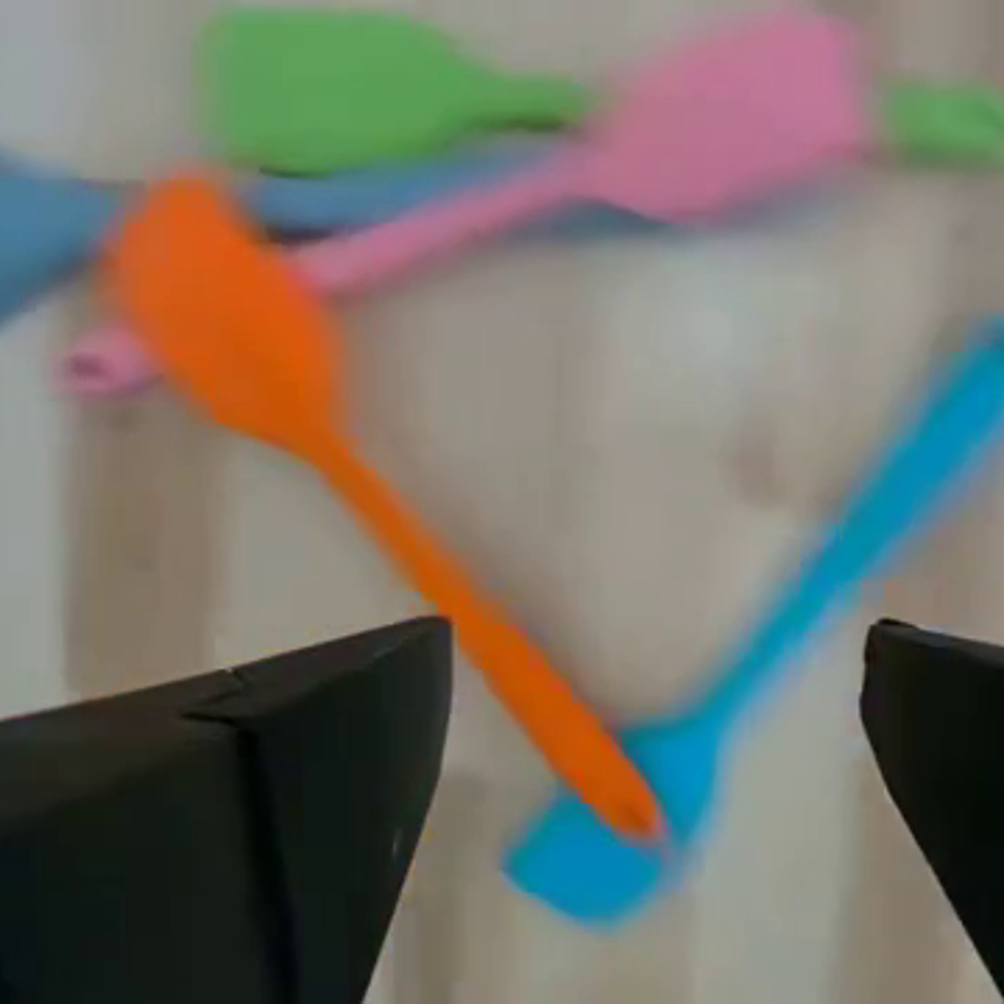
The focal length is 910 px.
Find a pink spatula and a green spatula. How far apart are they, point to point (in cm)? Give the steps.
Pink spatula: at (729, 124), depth: about 21.7 cm
Green spatula: at (338, 87), depth: about 22.6 cm
Offset in the image plane: about 9.7 cm
Depth offset = 22.6 - 21.7 = 0.9 cm
Straight-line distance = sqrt(offset in the image plane^2 + depth offset^2) = sqrt(9.7^2 + 0.9^2) = 9.7 cm
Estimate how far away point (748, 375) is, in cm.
24.5
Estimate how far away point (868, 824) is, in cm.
26.7
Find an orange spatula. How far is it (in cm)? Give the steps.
Location: (221, 308)
Edge pixels: (136, 210), (663, 835)
Size in the image = sqrt((663 - 136)^2 + (835 - 210)^2) = 818 px
Real size: about 21.4 cm
Distance from the camera = focal length * real size / size in the image = 910 * 21.4 / 818 = 23.8 cm
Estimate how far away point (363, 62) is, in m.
0.226
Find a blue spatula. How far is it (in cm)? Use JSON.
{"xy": [592, 874], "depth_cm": 26.3}
